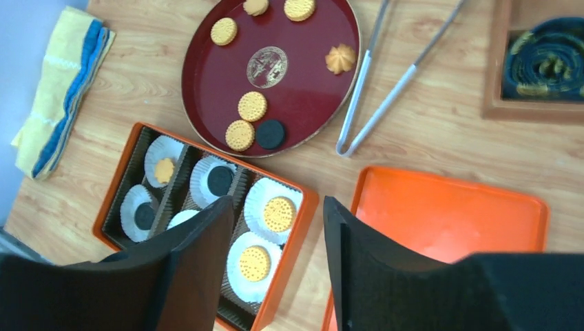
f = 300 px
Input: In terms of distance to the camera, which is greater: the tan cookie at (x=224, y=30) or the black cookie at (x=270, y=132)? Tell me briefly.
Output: I think the tan cookie.
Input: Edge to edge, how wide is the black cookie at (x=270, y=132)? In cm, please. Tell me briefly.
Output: My estimate is 4.6 cm.
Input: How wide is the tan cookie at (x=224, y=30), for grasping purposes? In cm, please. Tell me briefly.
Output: Close to 5.0 cm.
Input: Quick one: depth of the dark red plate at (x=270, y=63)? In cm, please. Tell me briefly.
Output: I'd say 46.9 cm.
